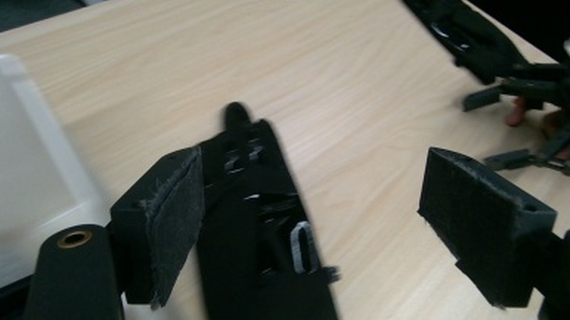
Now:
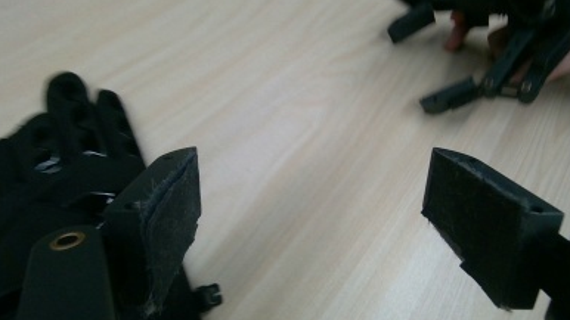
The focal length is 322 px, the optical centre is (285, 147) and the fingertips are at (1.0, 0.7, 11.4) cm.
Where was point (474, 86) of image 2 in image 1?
[528, 156]
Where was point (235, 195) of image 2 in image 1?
[348, 208]
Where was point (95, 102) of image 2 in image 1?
[257, 127]
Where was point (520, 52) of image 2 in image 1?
[569, 137]
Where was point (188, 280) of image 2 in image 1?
[320, 260]
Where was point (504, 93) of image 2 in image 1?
[550, 164]
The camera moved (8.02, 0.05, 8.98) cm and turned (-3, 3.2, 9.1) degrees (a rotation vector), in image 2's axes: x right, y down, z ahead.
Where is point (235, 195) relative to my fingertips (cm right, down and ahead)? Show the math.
In image 1: (348, 208)
Lens distortion: small
Without the rotation = (348, 208) rotated by (3, -3.2, -9.1) degrees = (337, 181)
Parallax in x = 337 - 235 = 102 px
Pixels from centre = 337 - 285 = 52 px
Depth = (focal length · move right - pixels from centre · move ahead) / parallax = (322 · 8.02 - 52 · 8.98) / 102 = (2582.44 - 466.96) / 102 = 2115.48 / 102 = 20.7 cm
Right of the camera = (x - centre x) · depth / focal length = (235 - 285) · 20.7 / 322 = -3.2 cm
Down from the camera = (y - centre y) · depth / focal length = (195 - 147) · 20.7 / 322 = 3.1 cm
Offset = (right, down, depth) - fingertips = (-3.2, 3.1, 20.7) - (1.0, 0.7, 11.4) = (-4.2, 2.4, 9.3) cm
Is that point where the fingertips would close? no
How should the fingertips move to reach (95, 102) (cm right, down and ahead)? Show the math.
In image 1: (257, 127)
Lens distortion: small
Without the rotation = (257, 127) rotated by (3, -3.2, -9.1) degrees = (234, 116)
Parallax in x = 234 - 95 = 139 px
Pixels from centre = 234 - 285 = -51 px
Depth = (focal length · move right - pixels from centre · move ahead) / parallax = (322 · 8.02 - (-51) · 8.98) / 139 = (2582.44 - (-457.98)) / 139 = 3040.42 / 139 = 21.9 cm
Right of the camera ≈ -13.1 cm
Down from the camera ≈ -3.1 cm
Offset = (right, down, depth) - fingertips = (-13.1, -3.1, 21.9) - (1.0, 0.7, 11.4) = (-14.1, -3.8, 10.5) cm
Is that point where the fingertips would close? no
